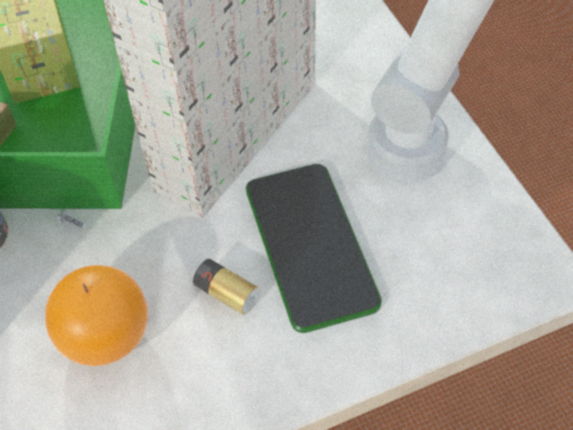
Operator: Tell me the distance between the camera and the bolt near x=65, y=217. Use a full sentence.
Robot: The image puts the bolt near x=65, y=217 at a depth of 74.5 cm.
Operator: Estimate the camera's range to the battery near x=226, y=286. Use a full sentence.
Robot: Measured from the camera, the battery near x=226, y=286 is 68.0 cm away.
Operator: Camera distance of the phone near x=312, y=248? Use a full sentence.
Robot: Measured from the camera, the phone near x=312, y=248 is 71.9 cm away.
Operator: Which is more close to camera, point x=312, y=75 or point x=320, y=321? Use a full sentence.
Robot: Comparing point x=312, y=75 and point x=320, y=321, the smaller distance from the camera belongs to point x=320, y=321.
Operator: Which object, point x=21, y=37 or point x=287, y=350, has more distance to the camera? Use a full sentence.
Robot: Of the pair point x=21, y=37 and point x=287, y=350, the one farther out is point x=21, y=37.
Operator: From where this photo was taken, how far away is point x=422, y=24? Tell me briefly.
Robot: Point x=422, y=24 is at a depth of 63.9 cm.
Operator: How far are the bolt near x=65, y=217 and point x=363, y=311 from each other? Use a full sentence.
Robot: Taking depth into account, the bolt near x=65, y=217 and point x=363, y=311 are 27.4 cm apart.
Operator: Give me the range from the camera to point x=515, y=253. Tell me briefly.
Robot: Point x=515, y=253 is at a depth of 72.1 cm.
